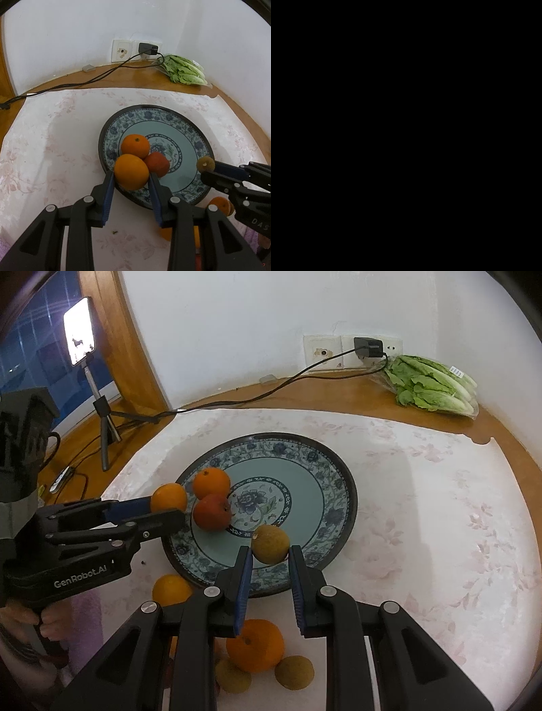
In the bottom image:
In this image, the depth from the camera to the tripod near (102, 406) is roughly 30 cm.
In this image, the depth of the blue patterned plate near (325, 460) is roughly 19 cm.
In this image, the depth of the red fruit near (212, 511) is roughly 16 cm.
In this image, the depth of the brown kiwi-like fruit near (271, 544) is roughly 11 cm.
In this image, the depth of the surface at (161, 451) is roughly 29 cm.
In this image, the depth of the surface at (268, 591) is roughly 12 cm.
